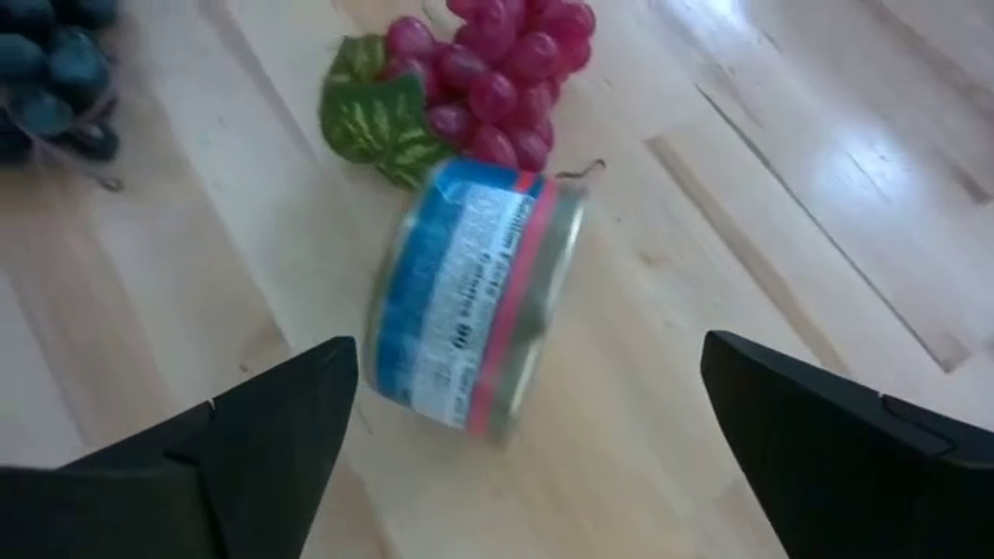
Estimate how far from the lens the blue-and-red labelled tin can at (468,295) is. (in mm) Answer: Estimated at 122 millimetres.
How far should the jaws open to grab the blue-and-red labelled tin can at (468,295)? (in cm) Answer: Just about 4.4 centimetres.
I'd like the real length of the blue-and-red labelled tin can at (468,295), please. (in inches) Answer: I'd say 2.8 inches.
